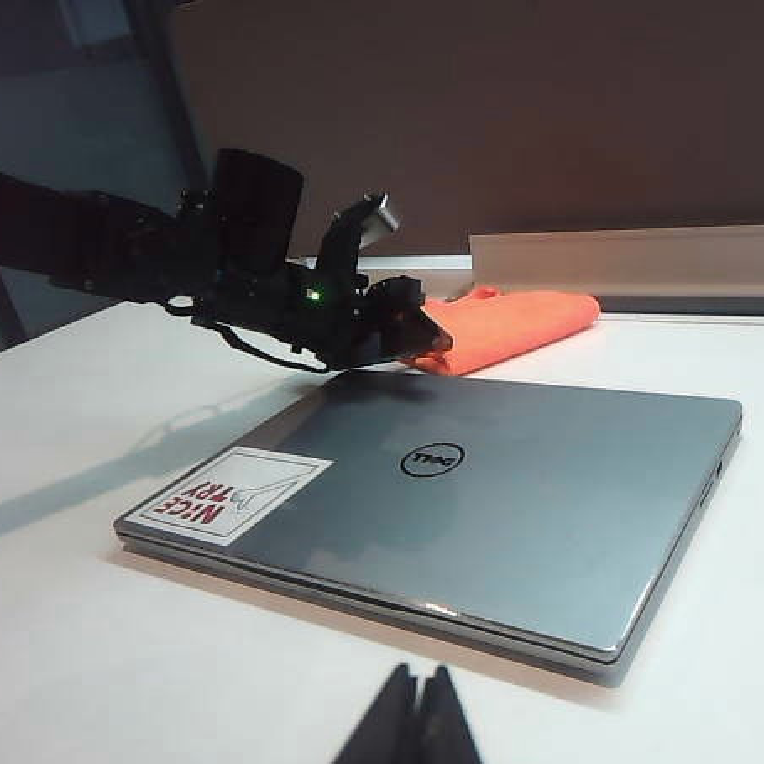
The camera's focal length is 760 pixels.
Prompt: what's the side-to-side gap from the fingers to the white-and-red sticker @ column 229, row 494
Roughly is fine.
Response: left by 0.16 m

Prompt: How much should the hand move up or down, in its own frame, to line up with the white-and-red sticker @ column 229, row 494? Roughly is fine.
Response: down by 0.21 m

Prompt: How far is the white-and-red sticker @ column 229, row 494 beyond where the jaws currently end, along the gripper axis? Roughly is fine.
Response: 0.30 m

